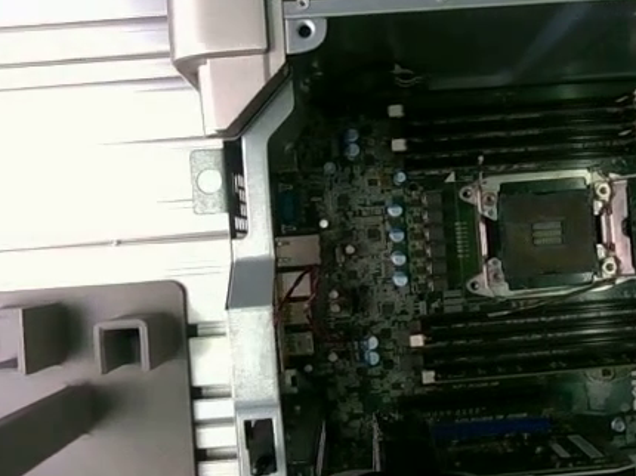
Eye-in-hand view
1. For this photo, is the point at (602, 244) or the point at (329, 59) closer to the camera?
The point at (329, 59) is closer to the camera.
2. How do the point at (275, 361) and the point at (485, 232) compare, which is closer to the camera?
The point at (275, 361) is closest.
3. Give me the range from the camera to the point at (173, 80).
Close to 38.2 centimeters.
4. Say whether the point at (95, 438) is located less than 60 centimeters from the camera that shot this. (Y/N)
Y.
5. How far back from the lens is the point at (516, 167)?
Somewhere near 34.8 centimeters.
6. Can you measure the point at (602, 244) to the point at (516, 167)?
I'd say 7.0 centimeters.
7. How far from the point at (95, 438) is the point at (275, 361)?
22.7 centimeters
